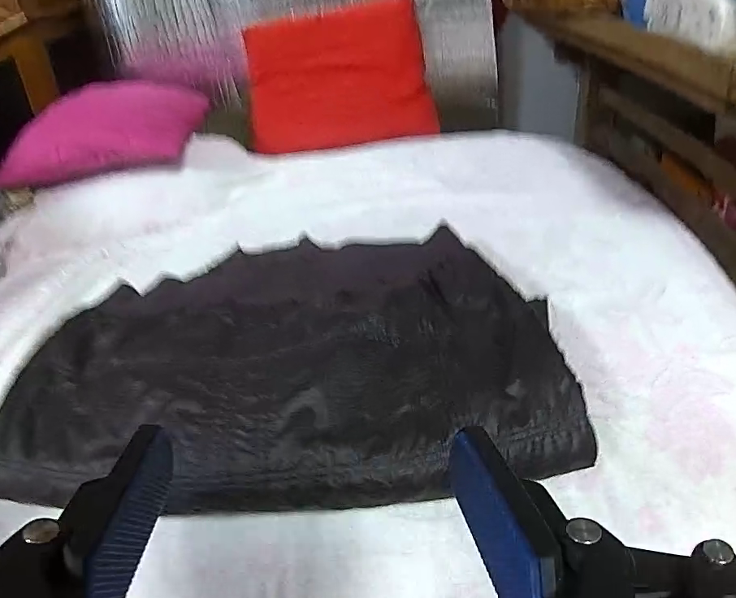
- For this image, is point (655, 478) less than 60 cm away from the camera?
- yes
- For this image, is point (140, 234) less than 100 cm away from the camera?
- yes
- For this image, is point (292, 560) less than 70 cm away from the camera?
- yes
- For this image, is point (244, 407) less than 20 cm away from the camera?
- no
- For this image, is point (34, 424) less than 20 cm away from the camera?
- no
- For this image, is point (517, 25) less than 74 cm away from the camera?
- no
